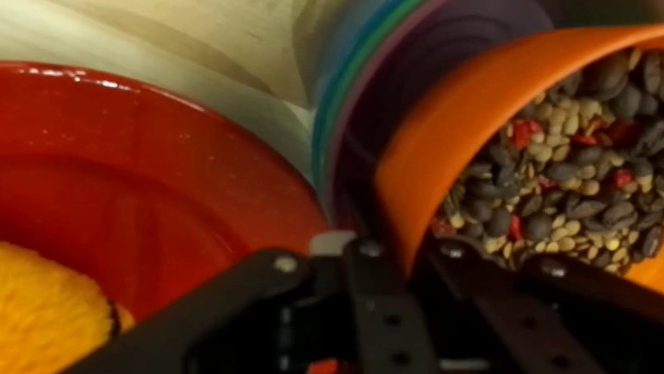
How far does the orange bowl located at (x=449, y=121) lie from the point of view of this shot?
14.1 cm
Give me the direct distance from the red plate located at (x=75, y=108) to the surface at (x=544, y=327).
14.2 cm
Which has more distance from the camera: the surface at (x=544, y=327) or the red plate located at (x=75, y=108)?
the red plate located at (x=75, y=108)
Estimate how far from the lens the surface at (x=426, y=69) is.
21.3 cm
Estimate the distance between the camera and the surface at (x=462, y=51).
21.3 cm
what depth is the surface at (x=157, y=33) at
19.1 cm
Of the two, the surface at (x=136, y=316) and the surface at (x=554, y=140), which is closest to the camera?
the surface at (x=554, y=140)
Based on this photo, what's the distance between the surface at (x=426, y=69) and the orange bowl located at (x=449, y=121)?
7.7 cm
